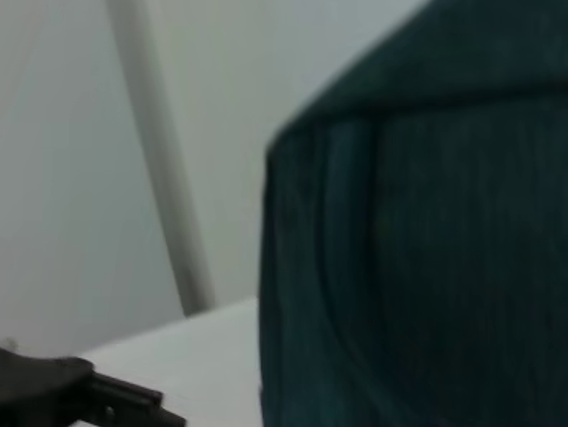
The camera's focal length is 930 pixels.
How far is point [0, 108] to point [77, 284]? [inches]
10.8
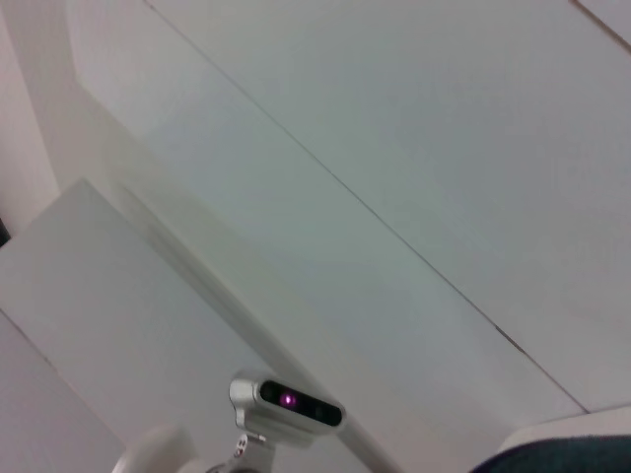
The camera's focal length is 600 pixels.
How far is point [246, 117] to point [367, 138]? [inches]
8.5
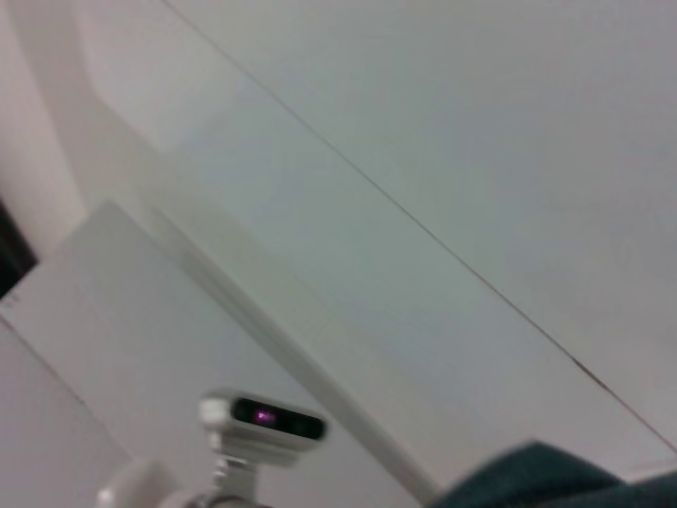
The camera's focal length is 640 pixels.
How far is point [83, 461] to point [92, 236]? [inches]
18.0
